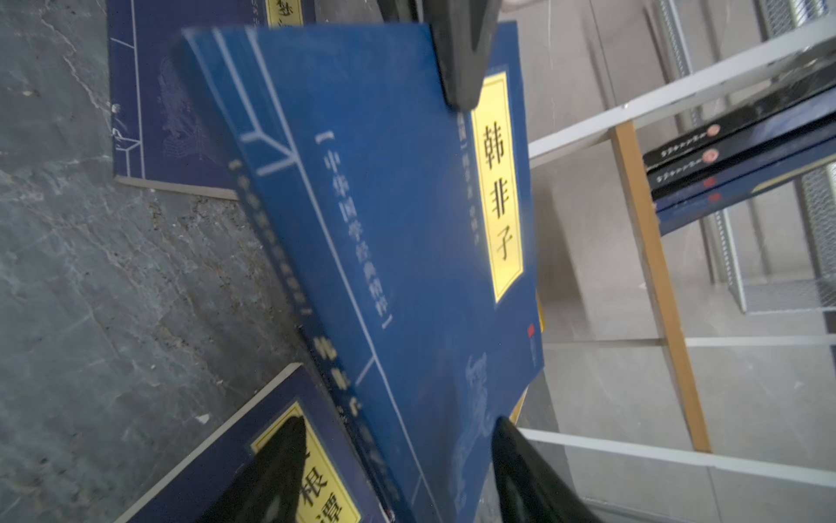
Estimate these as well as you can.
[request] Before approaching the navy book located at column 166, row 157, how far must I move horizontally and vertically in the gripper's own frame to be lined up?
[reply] Move the gripper 11.9 cm to the left and 6.4 cm up.
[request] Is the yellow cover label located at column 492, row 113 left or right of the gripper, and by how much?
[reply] My estimate is 4.1 cm to the right.
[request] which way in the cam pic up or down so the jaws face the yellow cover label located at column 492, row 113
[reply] It's up.
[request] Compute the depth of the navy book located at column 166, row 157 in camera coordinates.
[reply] It's 15.4 cm away.
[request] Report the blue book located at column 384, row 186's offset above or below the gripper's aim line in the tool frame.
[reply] 7.0 cm up relative to the gripper axis.
